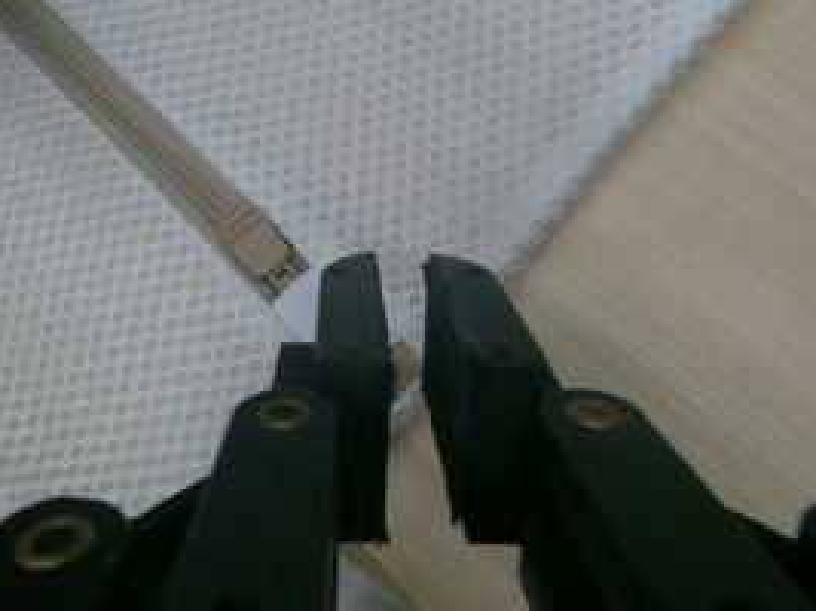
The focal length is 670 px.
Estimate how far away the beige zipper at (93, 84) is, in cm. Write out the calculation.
True size ≈ 1.2 cm
Opposite edges: (76, 103), (109, 67)
Apparent size = √((109 − 76)² + (103 − 67)²) = 49 px
Depth = focal length × true size ÷ apparent size = 670 × 1.2 ÷ 49 = 16.4 cm
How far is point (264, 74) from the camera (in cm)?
15.7
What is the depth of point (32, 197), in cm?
15.9
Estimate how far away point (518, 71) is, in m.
0.149
